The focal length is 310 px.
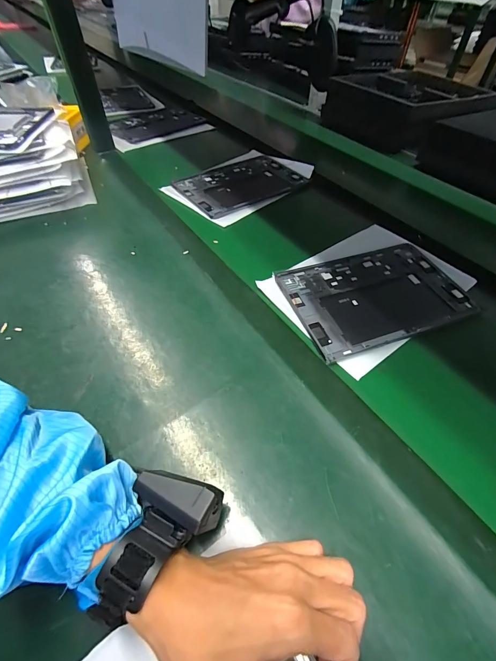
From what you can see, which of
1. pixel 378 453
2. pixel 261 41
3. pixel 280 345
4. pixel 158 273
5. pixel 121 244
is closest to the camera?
pixel 378 453

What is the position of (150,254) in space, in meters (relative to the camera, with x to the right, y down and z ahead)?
(-0.156, -0.123, 0.515)

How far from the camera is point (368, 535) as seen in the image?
0.882ft

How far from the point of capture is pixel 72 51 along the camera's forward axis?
685 millimetres

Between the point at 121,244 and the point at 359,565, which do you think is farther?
the point at 121,244

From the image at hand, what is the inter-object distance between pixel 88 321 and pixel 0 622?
291 millimetres

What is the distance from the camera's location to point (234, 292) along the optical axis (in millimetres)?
453

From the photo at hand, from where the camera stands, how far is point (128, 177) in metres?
0.683

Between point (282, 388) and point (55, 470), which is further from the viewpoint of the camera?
point (282, 388)

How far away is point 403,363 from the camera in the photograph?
1.244ft

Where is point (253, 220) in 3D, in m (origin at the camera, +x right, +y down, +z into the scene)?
(0.011, -0.205, 0.579)

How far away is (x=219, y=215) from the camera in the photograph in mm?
592

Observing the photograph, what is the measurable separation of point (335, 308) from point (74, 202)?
0.524 metres

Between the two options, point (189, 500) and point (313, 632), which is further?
point (189, 500)

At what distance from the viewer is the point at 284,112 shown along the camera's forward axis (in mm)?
1129

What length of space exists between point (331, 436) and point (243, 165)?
65.5 centimetres

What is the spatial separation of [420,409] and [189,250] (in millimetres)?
397

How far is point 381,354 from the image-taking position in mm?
384

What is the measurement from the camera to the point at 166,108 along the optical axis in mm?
986

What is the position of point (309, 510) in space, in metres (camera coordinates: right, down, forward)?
(0.056, 0.160, 0.283)

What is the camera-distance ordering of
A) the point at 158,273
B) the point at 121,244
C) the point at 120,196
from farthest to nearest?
the point at 120,196
the point at 121,244
the point at 158,273

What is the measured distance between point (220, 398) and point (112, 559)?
16.5 cm

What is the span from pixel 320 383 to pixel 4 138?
650 mm
